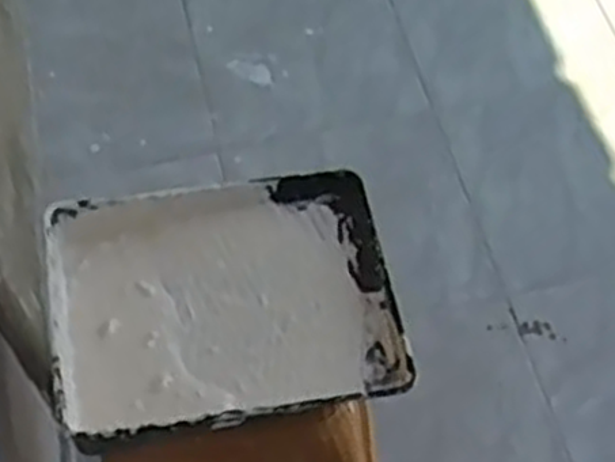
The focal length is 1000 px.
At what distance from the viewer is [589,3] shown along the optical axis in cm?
185.5

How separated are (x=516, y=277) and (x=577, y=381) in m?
0.190

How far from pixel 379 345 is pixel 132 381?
255mm

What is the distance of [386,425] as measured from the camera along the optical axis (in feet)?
4.783

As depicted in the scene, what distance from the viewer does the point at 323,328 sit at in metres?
1.039

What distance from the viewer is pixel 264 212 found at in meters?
1.102

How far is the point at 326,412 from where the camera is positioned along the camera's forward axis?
1.004 m

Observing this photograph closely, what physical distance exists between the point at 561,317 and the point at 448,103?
0.428 metres

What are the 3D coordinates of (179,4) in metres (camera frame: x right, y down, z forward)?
(-0.240, -0.425, 1.886)

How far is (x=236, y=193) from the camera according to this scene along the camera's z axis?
110.4 cm

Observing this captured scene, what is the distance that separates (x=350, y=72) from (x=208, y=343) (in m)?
0.849

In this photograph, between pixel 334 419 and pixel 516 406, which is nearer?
pixel 334 419

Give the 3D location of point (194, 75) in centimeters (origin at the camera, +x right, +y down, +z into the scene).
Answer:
(-20.0, -27.5, 177.3)

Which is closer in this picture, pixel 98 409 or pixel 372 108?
pixel 98 409

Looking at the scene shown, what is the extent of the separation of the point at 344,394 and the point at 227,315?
164 millimetres

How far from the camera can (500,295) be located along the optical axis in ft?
5.150

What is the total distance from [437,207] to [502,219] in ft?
0.354

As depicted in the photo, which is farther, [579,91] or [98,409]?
[579,91]

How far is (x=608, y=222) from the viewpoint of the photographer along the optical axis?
5.345 feet

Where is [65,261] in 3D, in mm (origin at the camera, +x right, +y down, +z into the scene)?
(-262, 33, 1080)

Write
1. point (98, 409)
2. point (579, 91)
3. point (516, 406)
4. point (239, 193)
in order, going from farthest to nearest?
point (579, 91) > point (516, 406) > point (239, 193) > point (98, 409)

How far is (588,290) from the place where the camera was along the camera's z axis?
5.104 ft

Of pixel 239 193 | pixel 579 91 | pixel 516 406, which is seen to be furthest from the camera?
pixel 579 91
